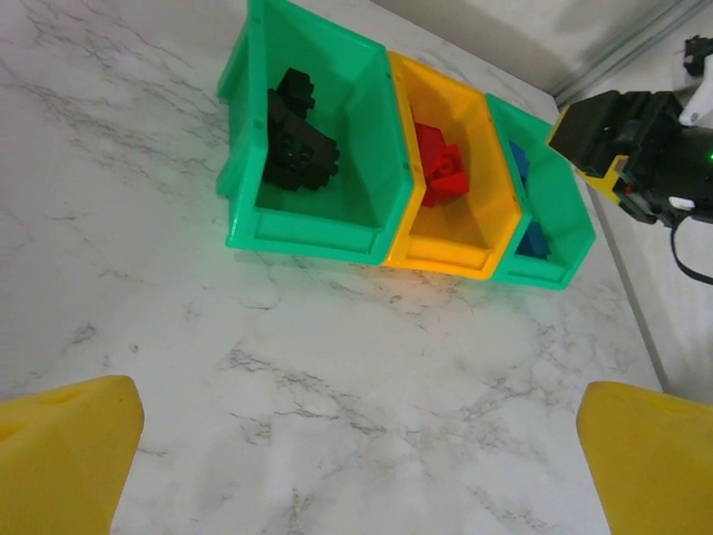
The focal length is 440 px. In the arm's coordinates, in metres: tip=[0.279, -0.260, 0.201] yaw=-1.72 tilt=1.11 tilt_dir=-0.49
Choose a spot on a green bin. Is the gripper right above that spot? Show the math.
Green bin: pixel (345, 97)
Where the gripper would land: (164, 454)
Offset right in the image ≈ 0.087 m
Offset up in the image ≈ 0.297 m
Image right, in the arm's axes = (cos(yaw), sin(yaw)) = (cos(-1.72), sin(-1.72)) = (-0.149, -0.989)
Image up, in the arm's axes = (-sin(yaw), cos(yaw)) = (0.989, -0.149)
Move = offset right × image right + offset up × image up = 0.087 × (-0.149, -0.989) + 0.297 × (0.989, -0.149) = (0.281, -0.130) m
Target = tip + move = (0.279, -0.260) + (0.281, -0.130) = (0.560, -0.390) m
Distance to move = √(0.281² + (-0.130)²) = 0.310 m
Lined up (within 0.02 m)? 0.310 ≥ 0.02, so no
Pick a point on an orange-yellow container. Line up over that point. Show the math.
Orange-yellow container: pixel (484, 225)
Where the gripper would land: (164, 454)
Offset right in the image ≈ 0.227 m
Offset up in the image ≈ 0.203 m
Image right, in the arm's axes = (cos(yaw), sin(yaw)) = (cos(-1.72), sin(-1.72)) = (-0.149, -0.989)
Image up, in the arm's axes = (-sin(yaw), cos(yaw)) = (0.989, -0.149)
Move = offset right × image right + offset up × image up = 0.227 × (-0.149, -0.989) + 0.203 × (0.989, -0.149) = (0.167, -0.255) m
Target = tip + move = (0.279, -0.260) + (0.167, -0.255) = (0.446, -0.515) m
Distance to move = √(0.167² + (-0.255)²) = 0.305 m
Lined up before the move (within 0.02 m)? 0.305 ≥ 0.02, so no
